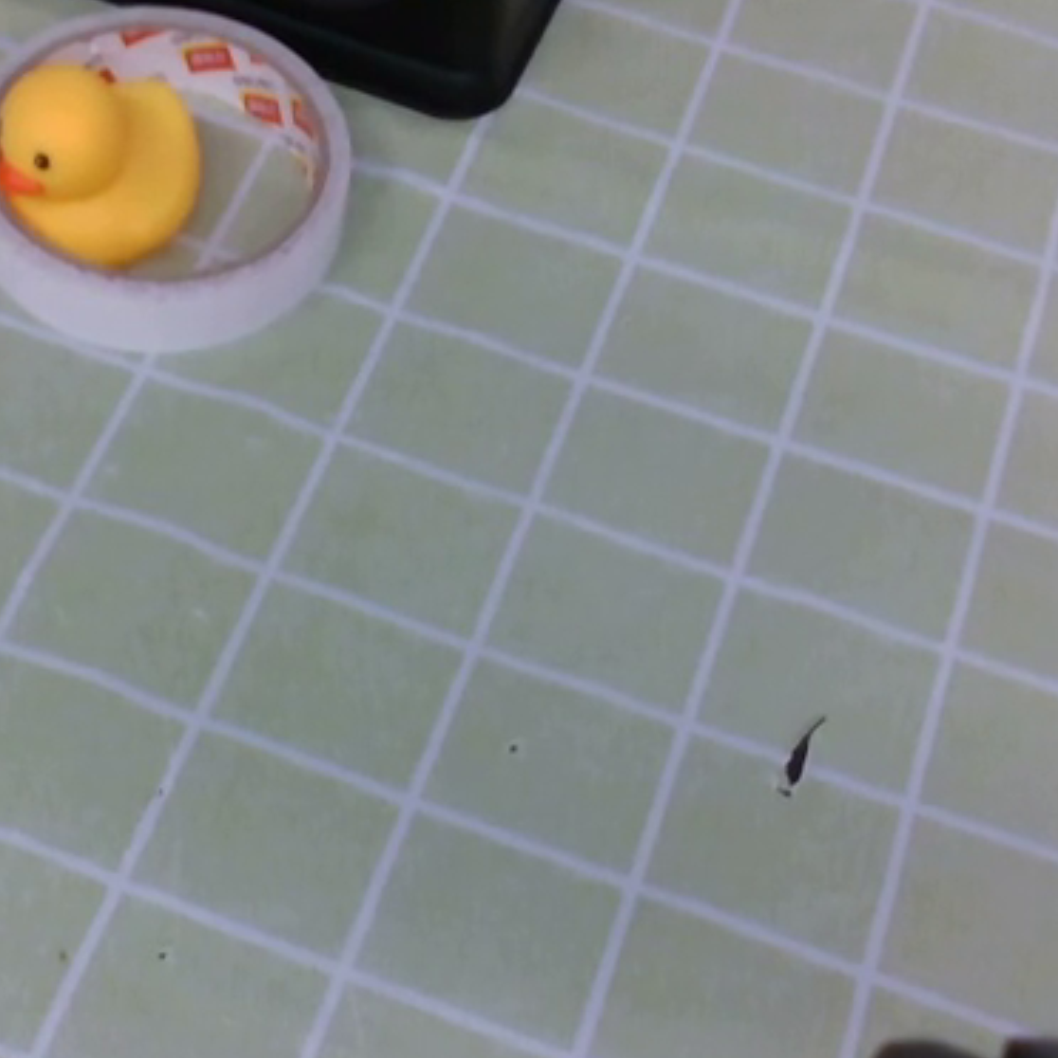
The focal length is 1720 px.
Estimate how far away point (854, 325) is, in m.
0.429
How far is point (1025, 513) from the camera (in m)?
0.407
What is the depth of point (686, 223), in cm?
44.0
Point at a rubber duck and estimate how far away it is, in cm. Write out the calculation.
Pixel: (95, 157)
Edge pixels: (80, 260), (111, 81)
Size in pixels = sqrt((111 - 80)^2 + (260 - 81)^2) = 182 px
Physical size ≈ 4.0 cm
Distance = focal length * physical size / size in pixels = 1720 * 4.0 / 182 = 37.8 cm
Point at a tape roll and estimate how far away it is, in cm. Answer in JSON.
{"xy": [254, 257], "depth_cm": 40.0}
